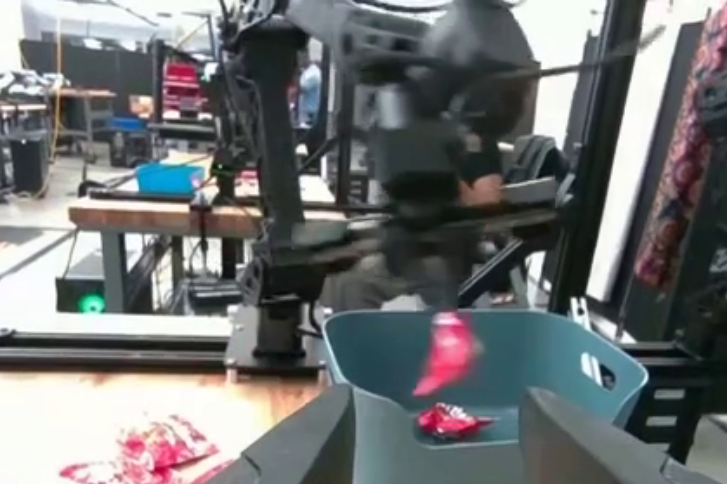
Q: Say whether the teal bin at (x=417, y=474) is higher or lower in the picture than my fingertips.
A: Lower.
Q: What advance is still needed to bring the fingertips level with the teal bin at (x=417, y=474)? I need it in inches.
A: 10.9 in.
